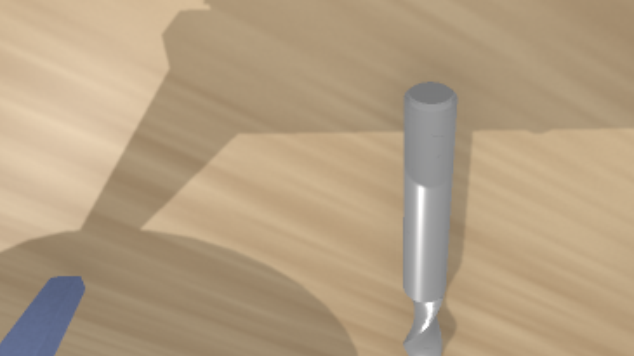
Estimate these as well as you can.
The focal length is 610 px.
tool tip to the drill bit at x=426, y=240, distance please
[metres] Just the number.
0.017
